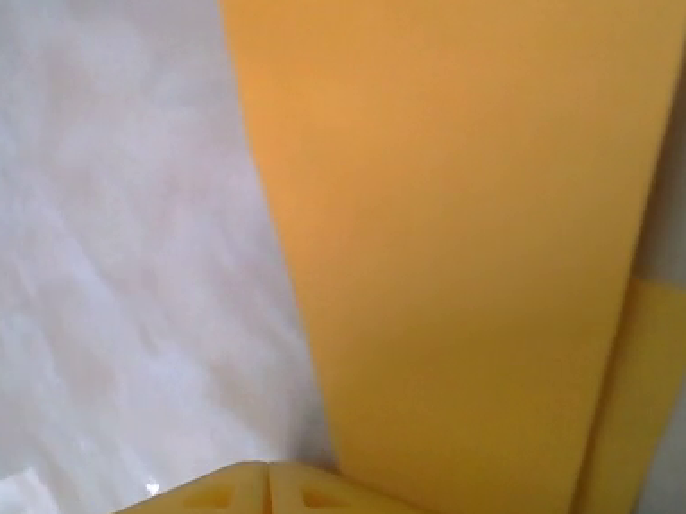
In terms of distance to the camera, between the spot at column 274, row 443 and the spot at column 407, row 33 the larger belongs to the spot at column 274, row 443.
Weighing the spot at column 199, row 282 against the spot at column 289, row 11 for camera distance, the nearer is the spot at column 289, row 11.
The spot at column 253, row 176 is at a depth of 8.5 cm.
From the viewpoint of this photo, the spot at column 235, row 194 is 8.8 cm away.
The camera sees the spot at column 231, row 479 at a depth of 8.4 cm.
